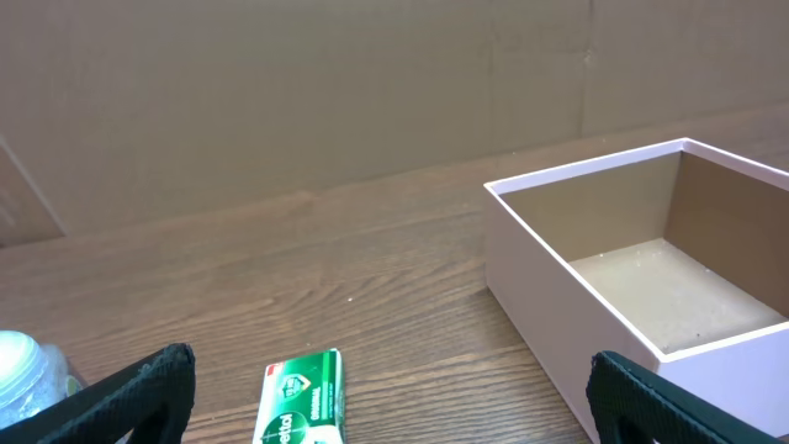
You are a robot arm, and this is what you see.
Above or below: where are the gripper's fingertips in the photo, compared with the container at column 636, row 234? In the photo, the gripper's fingertips are below the container at column 636, row 234.
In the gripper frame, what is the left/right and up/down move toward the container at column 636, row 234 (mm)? It's 221mm right and 98mm down.
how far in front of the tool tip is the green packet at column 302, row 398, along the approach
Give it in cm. The green packet at column 302, row 398: 10.9cm.
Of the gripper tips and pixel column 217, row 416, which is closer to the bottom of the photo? Pixel column 217, row 416 is closer to the bottom edge than the gripper tips.
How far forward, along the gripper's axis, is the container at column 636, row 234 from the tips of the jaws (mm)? 254mm along the approach axis.
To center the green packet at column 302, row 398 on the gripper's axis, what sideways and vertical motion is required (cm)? It's 6.0cm left and 14.1cm down.
